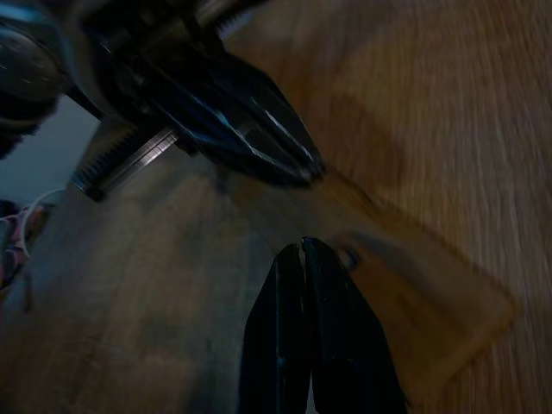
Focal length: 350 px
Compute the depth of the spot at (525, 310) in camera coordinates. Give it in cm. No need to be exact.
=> 11
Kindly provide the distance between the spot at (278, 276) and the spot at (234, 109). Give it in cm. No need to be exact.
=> 6
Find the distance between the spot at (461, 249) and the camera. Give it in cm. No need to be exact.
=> 13
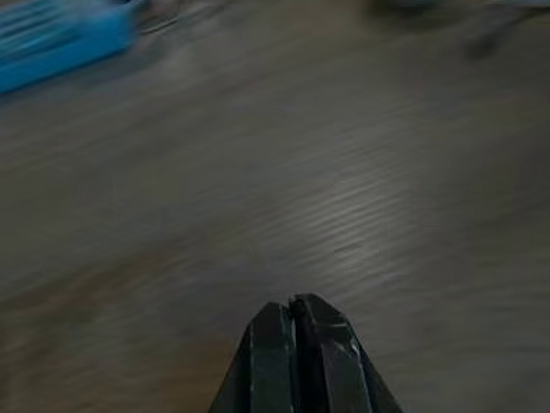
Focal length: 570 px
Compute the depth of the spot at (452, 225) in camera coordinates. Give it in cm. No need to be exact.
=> 18
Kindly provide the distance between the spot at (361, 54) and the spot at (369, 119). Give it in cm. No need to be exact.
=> 6
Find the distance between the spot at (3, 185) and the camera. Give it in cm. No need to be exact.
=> 22
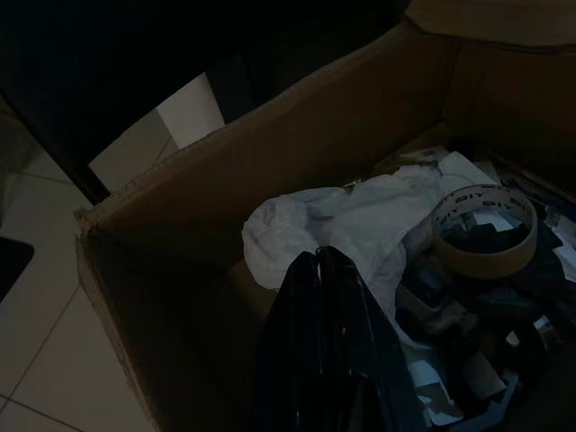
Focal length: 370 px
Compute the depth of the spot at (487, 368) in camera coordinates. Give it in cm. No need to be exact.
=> 30
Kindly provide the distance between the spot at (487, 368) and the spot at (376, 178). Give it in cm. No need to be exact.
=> 18
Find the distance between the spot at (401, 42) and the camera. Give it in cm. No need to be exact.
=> 36
